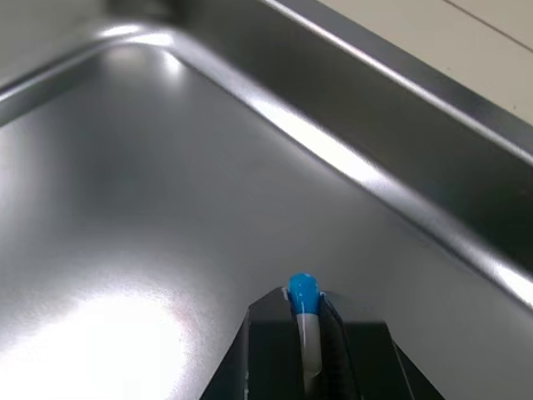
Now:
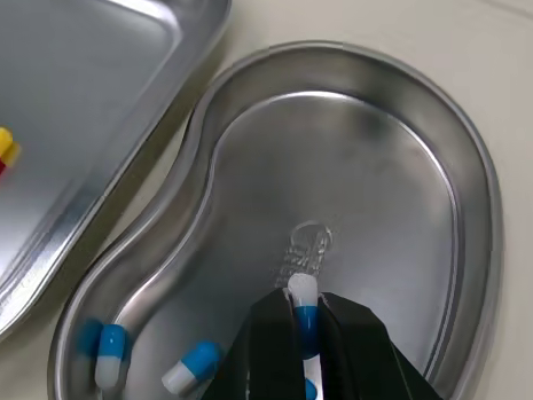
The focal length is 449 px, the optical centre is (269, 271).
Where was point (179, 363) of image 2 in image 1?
out of view
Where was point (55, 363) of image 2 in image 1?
out of view
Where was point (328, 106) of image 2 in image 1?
out of view
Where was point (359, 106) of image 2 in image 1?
out of view
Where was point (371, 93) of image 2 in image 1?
out of view
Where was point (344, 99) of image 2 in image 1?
out of view
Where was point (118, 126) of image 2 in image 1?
out of view
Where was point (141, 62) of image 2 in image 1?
out of view
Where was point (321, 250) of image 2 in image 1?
out of view
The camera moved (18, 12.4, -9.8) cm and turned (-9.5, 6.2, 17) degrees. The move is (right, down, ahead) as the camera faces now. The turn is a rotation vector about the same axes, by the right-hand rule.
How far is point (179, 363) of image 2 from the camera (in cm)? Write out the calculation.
Same point in image 1: out of view, so can't triangulate
Depth ≈ 14.3 cm
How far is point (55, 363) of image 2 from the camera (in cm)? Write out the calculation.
Same point in image 1: out of view, so can't triangulate
Depth ≈ 12.4 cm
